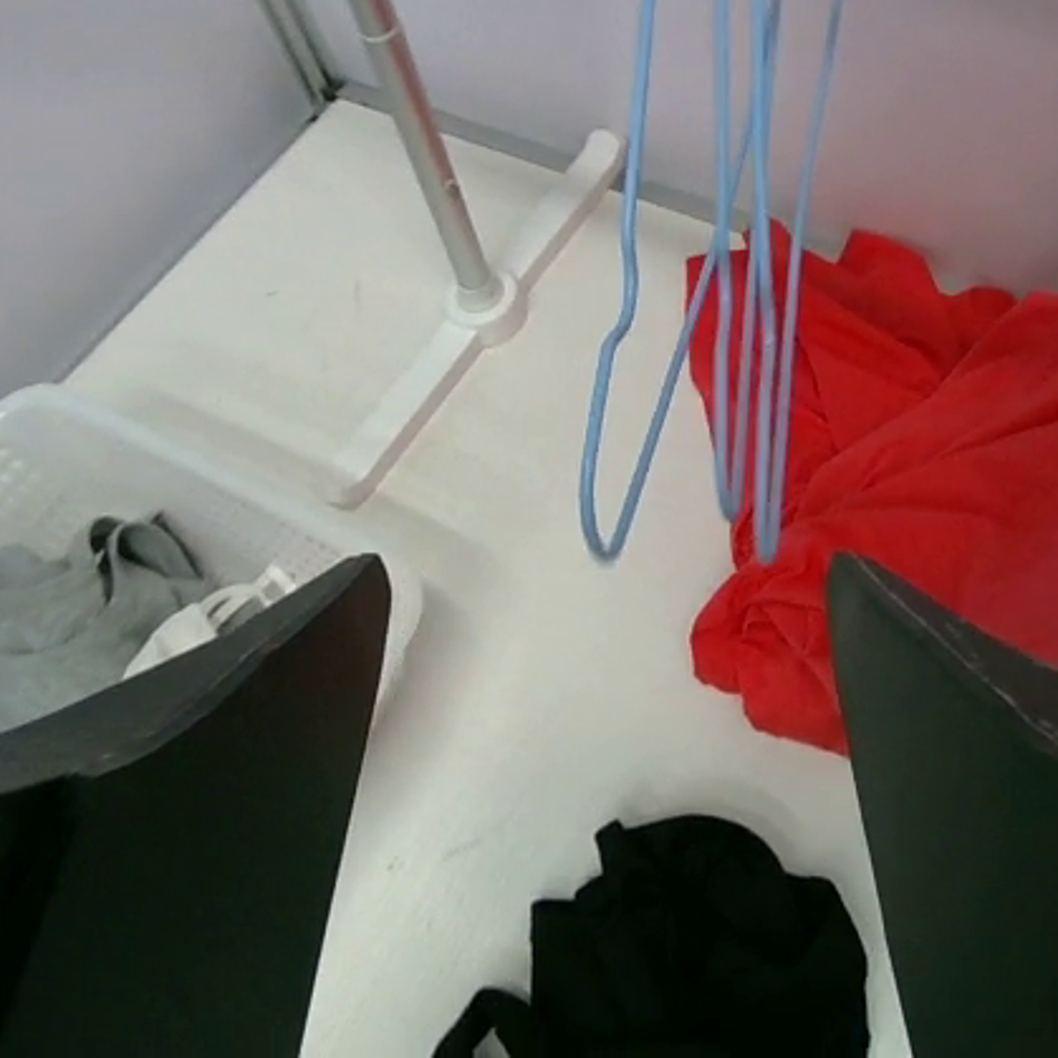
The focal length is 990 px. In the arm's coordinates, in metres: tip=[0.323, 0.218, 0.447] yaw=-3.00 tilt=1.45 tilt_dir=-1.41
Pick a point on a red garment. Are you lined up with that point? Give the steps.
Red garment: pixel (993, 445)
Where the gripper would land if lowered straight down: (724, 935)
Offset right in the image ≈ 0.164 m
Offset up in the image ≈ 0.233 m
Image right, in the arm's axes = (cos(yaw), sin(yaw)) = (cos(-3.00), sin(-3.00)) = (-0.990, -0.141)
Image up, in the arm's axes = (-sin(yaw), cos(yaw)) = (0.141, -0.990)
Move = offset right · image right + offset up · image up = 0.164 · (-0.990, -0.141) + 0.233 · (0.141, -0.990) = (-0.130, -0.254) m
Target = tip + move = (0.323, 0.218) + (-0.130, -0.254) = (0.193, -0.036) m
Distance to move = √((-0.130)² + (-0.254)²) = 0.285 m
Lined up (within 0.02 m)? 0.285 ≥ 0.02, so no
